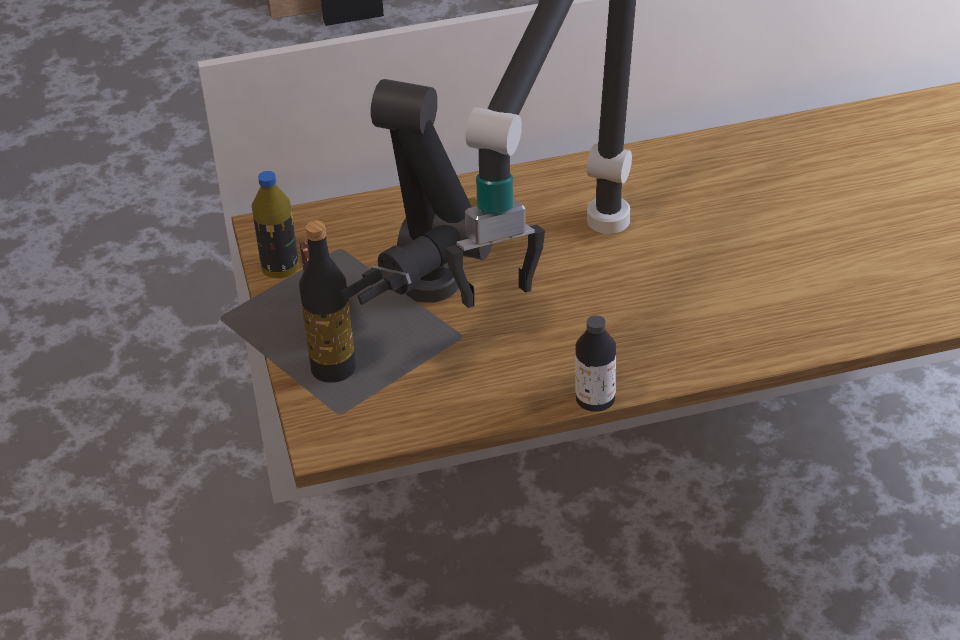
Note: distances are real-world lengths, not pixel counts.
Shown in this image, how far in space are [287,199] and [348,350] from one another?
328 mm

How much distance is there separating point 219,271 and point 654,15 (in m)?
1.610

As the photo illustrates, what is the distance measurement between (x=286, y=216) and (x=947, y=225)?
1186mm

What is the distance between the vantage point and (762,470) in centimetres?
383.6

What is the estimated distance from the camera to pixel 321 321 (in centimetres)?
279.1

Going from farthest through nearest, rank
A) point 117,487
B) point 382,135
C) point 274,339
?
point 117,487 > point 382,135 > point 274,339

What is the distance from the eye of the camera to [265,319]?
3007 mm

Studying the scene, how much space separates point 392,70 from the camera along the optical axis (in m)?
3.170

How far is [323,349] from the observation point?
283.2 centimetres

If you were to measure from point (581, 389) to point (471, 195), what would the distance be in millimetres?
604

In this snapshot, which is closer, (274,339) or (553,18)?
(553,18)

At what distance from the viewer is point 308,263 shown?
2.753 meters

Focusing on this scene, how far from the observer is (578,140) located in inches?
133.15

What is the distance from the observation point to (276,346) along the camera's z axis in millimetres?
2954

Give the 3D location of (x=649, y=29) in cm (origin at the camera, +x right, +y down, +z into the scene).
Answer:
(31.8, -54.6, 325.6)

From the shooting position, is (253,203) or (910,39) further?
(910,39)

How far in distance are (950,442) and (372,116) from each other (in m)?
1.777

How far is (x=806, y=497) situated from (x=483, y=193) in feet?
4.998

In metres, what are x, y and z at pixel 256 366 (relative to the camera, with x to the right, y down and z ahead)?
(-0.457, 0.095, 3.547)

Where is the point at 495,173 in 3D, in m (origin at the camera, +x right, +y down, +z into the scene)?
(0.023, -0.214, 2.532)

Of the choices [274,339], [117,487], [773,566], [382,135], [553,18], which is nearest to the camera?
[553,18]

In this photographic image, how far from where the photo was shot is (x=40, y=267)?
4466 mm

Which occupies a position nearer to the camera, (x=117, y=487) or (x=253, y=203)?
(x=253, y=203)
